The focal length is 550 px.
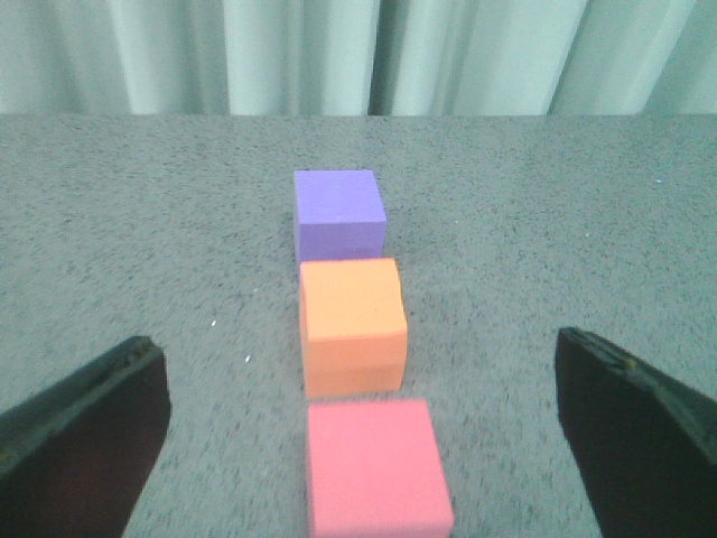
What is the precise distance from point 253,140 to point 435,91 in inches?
8.42

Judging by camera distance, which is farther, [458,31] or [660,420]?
[458,31]

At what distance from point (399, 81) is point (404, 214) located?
185 mm

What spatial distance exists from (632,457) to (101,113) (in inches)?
22.45

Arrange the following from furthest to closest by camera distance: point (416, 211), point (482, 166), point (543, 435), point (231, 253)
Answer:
point (482, 166) → point (416, 211) → point (231, 253) → point (543, 435)

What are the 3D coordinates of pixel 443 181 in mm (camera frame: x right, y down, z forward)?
(79, -59, 516)

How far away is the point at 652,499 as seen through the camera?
0.074 m

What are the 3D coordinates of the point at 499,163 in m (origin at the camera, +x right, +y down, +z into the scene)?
(0.139, -0.080, 0.547)

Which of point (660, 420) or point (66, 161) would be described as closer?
point (660, 420)

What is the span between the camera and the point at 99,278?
0.393 m

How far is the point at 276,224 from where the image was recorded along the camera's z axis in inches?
17.75

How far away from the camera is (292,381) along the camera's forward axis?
346mm

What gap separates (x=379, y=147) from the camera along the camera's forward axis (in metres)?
0.547

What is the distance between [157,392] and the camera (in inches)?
3.59

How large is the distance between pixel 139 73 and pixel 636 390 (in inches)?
21.40

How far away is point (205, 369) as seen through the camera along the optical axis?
0.347 metres

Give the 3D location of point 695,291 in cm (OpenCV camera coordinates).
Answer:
(26.6, 3.8, 43.9)

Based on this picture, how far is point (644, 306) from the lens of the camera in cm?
42.3

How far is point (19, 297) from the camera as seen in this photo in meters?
0.375

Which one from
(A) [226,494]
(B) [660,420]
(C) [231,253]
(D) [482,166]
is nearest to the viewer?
(B) [660,420]

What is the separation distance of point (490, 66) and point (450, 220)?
0.226 m

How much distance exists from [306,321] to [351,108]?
34.1cm

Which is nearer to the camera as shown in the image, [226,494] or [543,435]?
[226,494]
